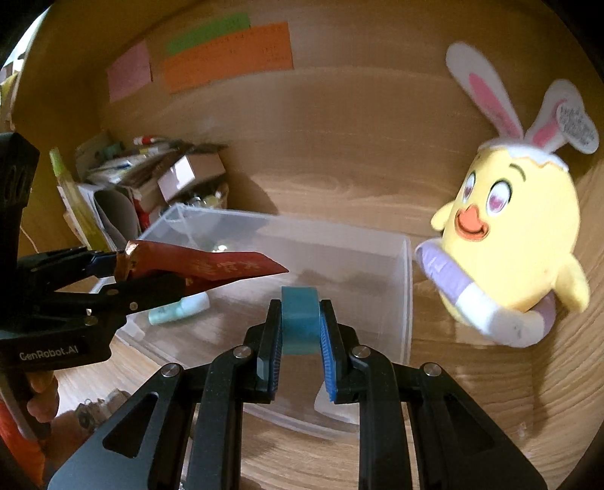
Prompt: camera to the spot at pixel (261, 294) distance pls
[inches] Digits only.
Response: 9.6

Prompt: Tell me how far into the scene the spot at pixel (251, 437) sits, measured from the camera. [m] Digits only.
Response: 0.135

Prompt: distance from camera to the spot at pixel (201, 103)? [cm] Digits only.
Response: 26.3

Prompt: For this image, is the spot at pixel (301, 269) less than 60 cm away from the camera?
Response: Yes.

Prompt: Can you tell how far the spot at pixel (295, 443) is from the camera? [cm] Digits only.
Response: 13.1

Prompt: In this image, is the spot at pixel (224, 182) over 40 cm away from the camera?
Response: No.

